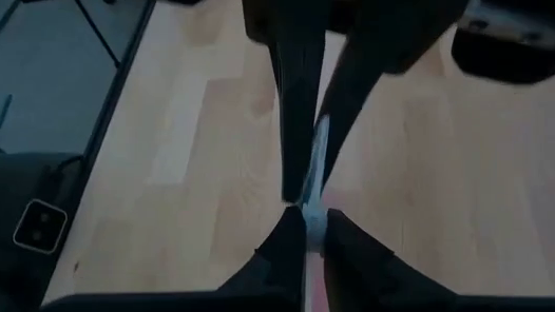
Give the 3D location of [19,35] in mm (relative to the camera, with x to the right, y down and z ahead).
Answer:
(-1600, -748, 2140)

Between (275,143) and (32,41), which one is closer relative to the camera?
(275,143)

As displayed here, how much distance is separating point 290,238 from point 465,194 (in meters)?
0.243

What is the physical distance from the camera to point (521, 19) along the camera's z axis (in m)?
0.118

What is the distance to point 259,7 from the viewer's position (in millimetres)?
126

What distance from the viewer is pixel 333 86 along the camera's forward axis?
102 millimetres

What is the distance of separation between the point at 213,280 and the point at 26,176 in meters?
0.481

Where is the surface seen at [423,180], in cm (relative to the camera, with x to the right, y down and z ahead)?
(12.3, 2.1, 28.7)

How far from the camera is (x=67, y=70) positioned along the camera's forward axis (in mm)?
1836

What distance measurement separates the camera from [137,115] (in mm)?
406

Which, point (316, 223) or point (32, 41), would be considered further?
point (32, 41)

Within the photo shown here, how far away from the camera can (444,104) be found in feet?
1.046

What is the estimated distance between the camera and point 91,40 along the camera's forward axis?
1.916m

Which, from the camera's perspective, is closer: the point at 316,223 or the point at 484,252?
the point at 316,223

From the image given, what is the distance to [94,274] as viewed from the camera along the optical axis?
0.314 metres

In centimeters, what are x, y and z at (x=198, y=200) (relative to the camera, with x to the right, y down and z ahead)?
(-7.5, 4.3, 32.8)

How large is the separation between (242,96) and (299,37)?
0.937 feet

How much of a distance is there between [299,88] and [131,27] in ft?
1.586

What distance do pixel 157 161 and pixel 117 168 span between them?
0.048 meters

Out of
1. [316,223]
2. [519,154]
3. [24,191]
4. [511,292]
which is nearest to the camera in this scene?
[316,223]

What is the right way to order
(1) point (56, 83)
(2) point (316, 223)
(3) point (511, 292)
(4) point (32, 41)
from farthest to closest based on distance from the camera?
(4) point (32, 41)
(1) point (56, 83)
(3) point (511, 292)
(2) point (316, 223)

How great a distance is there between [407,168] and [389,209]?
0.042m

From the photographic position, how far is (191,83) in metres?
0.412
